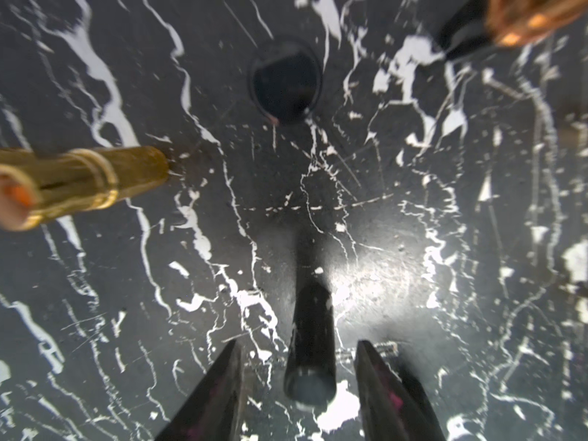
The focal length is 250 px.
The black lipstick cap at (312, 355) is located 6 mm from the end effector's fingertips.
